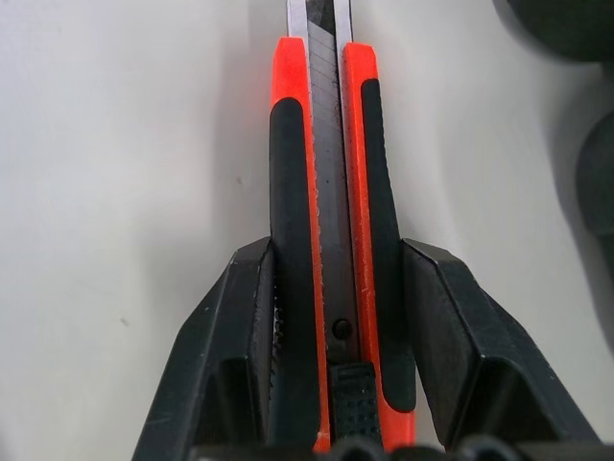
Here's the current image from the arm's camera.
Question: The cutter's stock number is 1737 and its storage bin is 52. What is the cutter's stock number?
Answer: The cutter's stock number is 1737.

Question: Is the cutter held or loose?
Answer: The cutter is held between the gripper's two fingers.

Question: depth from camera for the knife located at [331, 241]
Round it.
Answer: Somewhere near 10 cm.

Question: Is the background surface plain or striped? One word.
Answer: Plain

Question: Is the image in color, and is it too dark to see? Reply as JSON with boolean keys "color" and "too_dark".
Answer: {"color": true, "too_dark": false}

